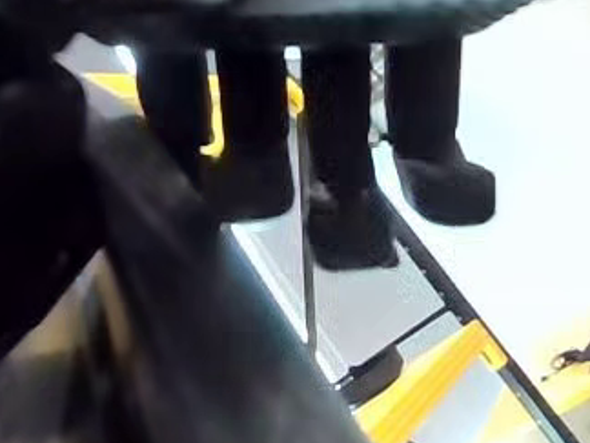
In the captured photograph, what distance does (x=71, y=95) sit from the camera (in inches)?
2.48

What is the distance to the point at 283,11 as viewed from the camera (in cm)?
6.5

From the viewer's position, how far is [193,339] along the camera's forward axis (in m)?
0.066

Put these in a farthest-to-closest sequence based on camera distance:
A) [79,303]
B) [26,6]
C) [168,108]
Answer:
1. [168,108]
2. [79,303]
3. [26,6]

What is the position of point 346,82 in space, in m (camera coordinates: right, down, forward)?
(0.010, -0.027, 0.107)

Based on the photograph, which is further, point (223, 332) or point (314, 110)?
point (314, 110)

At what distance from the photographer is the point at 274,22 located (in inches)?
2.68

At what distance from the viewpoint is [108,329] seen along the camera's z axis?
0.072 m

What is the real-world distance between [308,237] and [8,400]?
6.6 cm

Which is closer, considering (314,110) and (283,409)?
(283,409)

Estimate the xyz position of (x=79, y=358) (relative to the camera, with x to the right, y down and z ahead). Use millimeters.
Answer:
(-30, 19, 76)

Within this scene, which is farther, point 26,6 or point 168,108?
point 168,108

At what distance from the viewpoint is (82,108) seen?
6.5 cm

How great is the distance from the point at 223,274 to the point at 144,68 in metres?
0.046

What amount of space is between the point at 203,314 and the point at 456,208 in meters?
0.073

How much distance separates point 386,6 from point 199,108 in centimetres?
4.8

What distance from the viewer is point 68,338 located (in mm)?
76

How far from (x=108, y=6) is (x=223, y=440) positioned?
0.176 feet

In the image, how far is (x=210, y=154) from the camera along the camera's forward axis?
0.377 ft

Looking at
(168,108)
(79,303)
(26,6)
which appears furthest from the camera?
(168,108)

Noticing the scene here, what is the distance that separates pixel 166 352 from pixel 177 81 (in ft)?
0.175

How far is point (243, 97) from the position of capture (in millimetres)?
107

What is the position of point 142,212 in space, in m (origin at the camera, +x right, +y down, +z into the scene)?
(-0.021, -0.001, 0.073)
